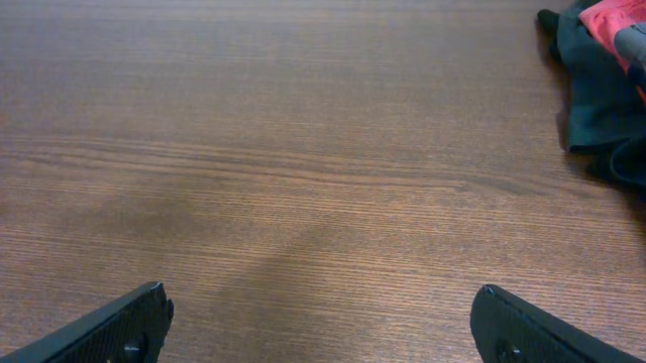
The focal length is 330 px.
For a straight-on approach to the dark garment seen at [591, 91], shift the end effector 26 centimeters right and 2 centimeters up.
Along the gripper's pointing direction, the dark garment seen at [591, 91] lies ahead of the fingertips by 25 centimeters.
